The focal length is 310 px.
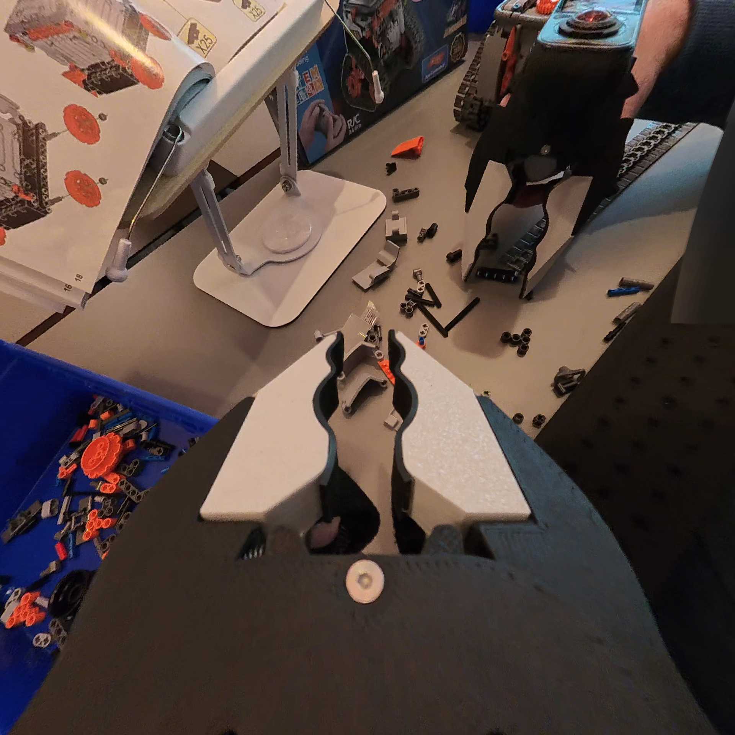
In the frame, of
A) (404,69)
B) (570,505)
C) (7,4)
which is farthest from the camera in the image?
(404,69)

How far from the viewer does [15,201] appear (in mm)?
157

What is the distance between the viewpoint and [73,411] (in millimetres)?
314

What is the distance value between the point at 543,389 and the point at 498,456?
0.713 feet

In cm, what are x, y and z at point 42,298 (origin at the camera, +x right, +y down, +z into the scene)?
(-18.7, -3.9, 17.7)

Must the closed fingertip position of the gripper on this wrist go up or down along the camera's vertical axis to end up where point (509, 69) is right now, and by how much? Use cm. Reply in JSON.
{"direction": "up", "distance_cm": 31.3}

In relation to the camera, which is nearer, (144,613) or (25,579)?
(144,613)

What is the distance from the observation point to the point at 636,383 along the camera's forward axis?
228 mm

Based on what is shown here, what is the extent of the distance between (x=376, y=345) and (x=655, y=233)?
295 mm

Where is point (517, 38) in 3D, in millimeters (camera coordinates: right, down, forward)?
(153, -336, 315)

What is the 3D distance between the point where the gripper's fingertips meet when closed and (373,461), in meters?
0.142

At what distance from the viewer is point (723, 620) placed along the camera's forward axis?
0.222 metres

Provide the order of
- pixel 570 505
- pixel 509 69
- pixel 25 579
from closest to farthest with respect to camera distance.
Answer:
1. pixel 570 505
2. pixel 25 579
3. pixel 509 69

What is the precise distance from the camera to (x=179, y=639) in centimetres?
4.3

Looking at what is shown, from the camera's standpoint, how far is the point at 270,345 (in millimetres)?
325

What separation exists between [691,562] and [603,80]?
0.321 metres

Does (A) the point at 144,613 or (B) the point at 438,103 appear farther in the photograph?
(B) the point at 438,103

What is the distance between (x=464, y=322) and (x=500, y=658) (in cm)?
28.0

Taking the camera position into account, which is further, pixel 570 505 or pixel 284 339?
pixel 284 339

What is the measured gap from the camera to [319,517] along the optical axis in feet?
0.247

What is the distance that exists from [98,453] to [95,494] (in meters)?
0.037

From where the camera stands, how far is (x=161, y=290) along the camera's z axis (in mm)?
388

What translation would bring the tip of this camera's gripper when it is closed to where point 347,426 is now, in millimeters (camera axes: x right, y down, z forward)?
(-18, 68, 123)

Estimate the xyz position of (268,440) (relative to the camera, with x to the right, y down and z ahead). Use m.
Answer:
(-0.025, 0.019, 0.079)

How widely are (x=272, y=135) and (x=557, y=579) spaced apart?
0.629 metres

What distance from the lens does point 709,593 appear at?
227 mm

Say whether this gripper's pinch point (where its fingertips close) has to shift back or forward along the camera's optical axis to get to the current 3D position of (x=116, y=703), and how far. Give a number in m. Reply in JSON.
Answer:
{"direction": "back", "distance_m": 0.113}
